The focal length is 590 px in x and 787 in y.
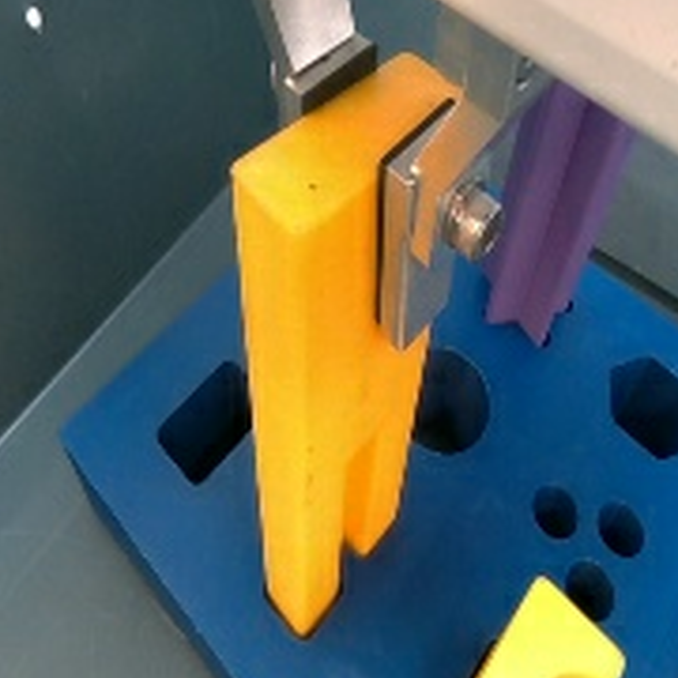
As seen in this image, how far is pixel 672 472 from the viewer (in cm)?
24.2

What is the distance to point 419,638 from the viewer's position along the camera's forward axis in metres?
0.205

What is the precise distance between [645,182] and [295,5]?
0.304 m

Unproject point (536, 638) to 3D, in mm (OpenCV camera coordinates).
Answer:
(54, 61, 156)

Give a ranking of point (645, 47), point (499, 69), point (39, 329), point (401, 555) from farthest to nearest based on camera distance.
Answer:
point (39, 329) > point (401, 555) > point (499, 69) > point (645, 47)

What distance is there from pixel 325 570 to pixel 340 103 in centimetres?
11.6

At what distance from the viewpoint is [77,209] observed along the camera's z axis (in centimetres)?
30.5

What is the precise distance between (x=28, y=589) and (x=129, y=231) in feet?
0.498

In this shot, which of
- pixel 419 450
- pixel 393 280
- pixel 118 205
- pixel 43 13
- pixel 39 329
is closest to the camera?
pixel 393 280

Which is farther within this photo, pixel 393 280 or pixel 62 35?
pixel 62 35

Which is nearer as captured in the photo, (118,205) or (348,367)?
(348,367)

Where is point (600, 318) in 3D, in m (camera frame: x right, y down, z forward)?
(0.126, -0.007, 0.283)

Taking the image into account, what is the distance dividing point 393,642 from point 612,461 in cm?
11.3

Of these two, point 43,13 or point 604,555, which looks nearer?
point 604,555

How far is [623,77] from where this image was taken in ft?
0.232

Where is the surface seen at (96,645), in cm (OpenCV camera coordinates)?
(-10.4, 9.8, 24.5)

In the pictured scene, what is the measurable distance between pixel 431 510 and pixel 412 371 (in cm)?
7.7

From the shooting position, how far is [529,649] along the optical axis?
154 millimetres

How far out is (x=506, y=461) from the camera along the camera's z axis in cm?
24.3

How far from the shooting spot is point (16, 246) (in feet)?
0.927

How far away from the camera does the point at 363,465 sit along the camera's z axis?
0.186m

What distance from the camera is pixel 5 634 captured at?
9.67 inches

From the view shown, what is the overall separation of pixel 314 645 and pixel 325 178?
0.136 meters
